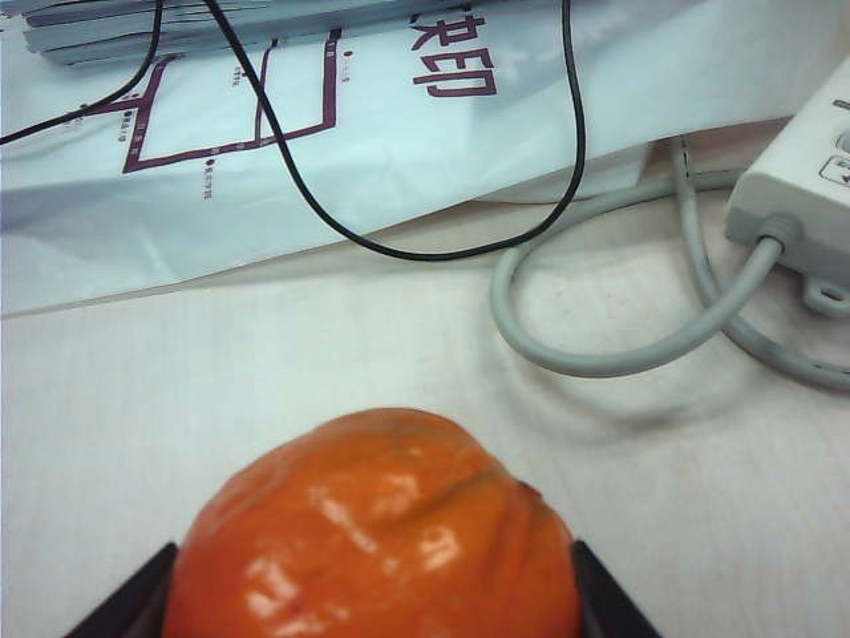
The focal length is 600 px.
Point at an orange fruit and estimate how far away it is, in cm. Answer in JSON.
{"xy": [381, 525], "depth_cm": 8.2}
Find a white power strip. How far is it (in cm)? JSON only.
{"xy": [798, 180], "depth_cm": 17.7}
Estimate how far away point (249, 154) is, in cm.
25.4
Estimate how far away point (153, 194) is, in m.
0.26
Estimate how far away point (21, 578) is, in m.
0.18
